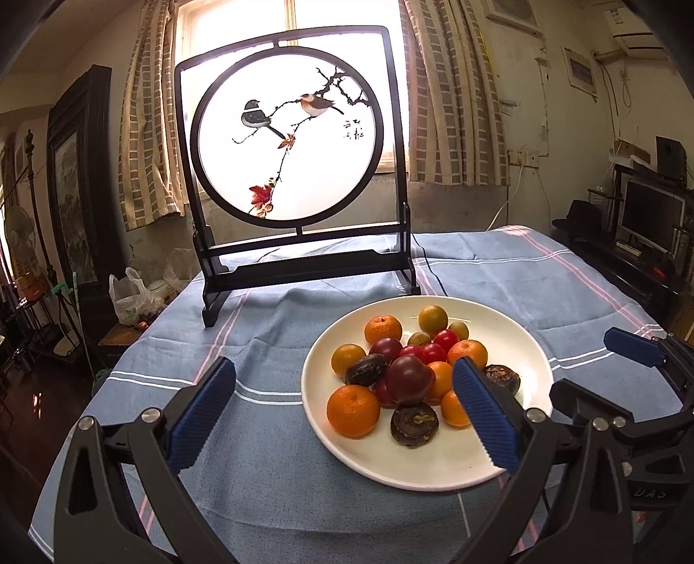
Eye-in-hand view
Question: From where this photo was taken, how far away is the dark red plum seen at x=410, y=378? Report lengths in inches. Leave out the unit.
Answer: 7.7

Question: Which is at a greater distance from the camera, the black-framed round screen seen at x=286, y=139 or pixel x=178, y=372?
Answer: black-framed round screen seen at x=286, y=139

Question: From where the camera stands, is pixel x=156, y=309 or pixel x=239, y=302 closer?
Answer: pixel x=239, y=302

